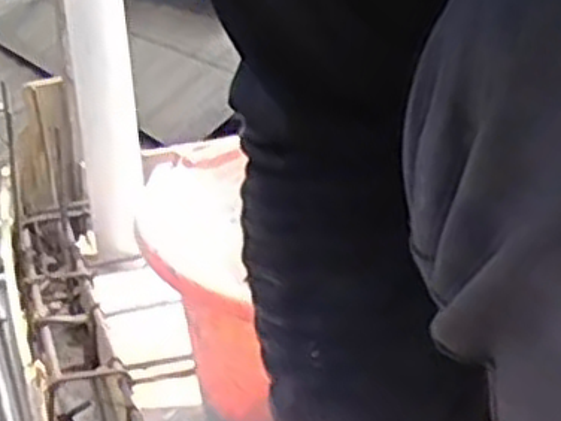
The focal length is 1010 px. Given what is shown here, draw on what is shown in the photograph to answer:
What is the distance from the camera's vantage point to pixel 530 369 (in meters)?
0.22

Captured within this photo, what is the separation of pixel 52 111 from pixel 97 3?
0.25 metres

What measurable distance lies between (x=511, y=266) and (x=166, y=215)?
1.815 feet

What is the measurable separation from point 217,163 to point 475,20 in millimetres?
567

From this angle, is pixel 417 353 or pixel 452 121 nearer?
pixel 452 121

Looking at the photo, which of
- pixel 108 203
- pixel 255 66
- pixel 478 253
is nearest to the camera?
pixel 478 253

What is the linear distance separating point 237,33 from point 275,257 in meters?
0.09

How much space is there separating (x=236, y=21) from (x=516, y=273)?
17.1 centimetres

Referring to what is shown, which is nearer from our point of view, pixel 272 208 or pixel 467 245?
pixel 467 245

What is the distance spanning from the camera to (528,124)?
182 mm

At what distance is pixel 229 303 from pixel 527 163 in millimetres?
430

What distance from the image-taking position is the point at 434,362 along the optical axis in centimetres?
36.6

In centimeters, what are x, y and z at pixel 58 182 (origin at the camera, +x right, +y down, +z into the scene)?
(-26.2, -3.3, 117.2)

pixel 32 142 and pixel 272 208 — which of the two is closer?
pixel 272 208

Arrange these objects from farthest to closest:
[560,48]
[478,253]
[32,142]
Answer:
[32,142] > [478,253] > [560,48]

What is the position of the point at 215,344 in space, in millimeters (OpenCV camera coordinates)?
(-42, 86, 649)

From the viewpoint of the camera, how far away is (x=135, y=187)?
3.445 feet

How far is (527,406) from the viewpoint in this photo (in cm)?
23.2

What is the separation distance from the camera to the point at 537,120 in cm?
18.0

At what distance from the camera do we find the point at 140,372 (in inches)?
33.95

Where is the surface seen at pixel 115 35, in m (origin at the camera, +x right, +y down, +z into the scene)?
(-0.163, -0.174, 0.986)

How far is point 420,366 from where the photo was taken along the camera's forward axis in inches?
14.35

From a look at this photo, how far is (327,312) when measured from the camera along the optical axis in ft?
1.22
